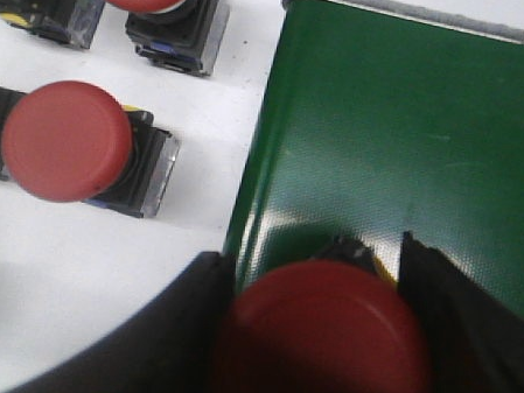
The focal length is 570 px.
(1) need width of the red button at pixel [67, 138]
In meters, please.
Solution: About 0.038 meters.
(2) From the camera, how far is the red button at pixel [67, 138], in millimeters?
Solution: About 174 millimeters.
